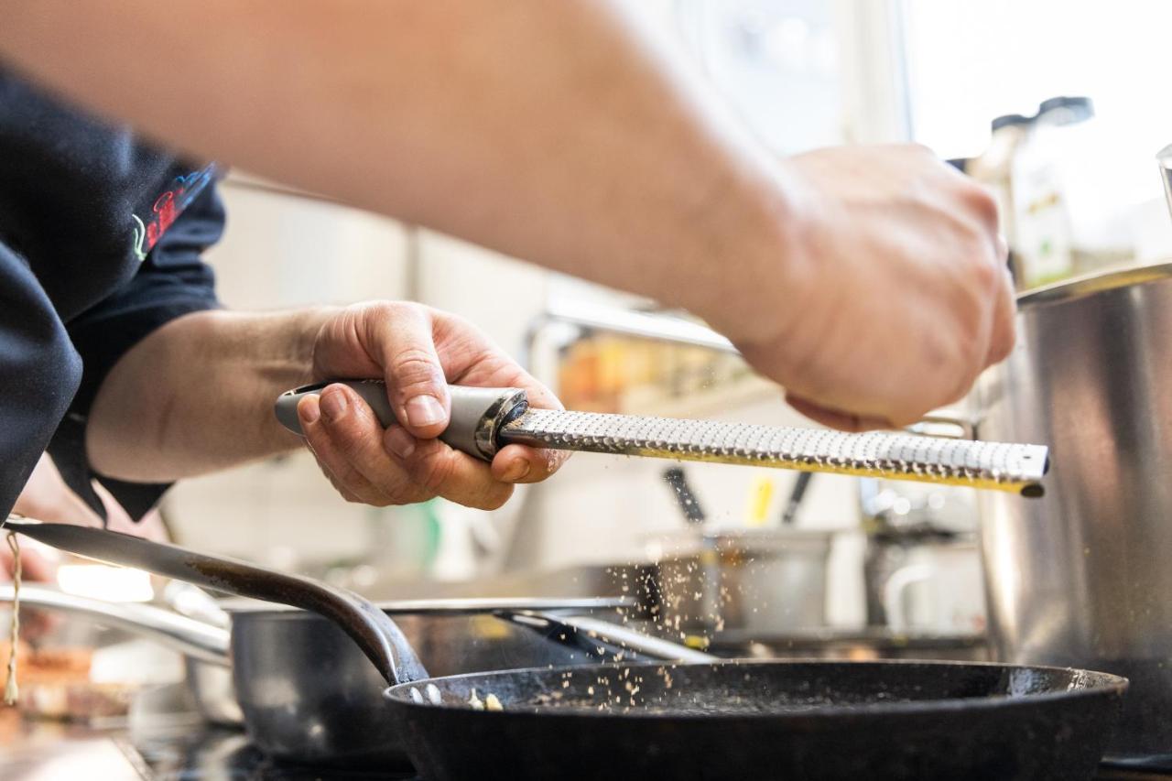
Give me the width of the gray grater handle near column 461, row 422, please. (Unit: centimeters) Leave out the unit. 2.7
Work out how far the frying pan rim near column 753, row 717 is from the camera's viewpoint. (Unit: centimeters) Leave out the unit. 55.7
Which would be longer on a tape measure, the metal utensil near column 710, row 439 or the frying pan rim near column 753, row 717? metal utensil
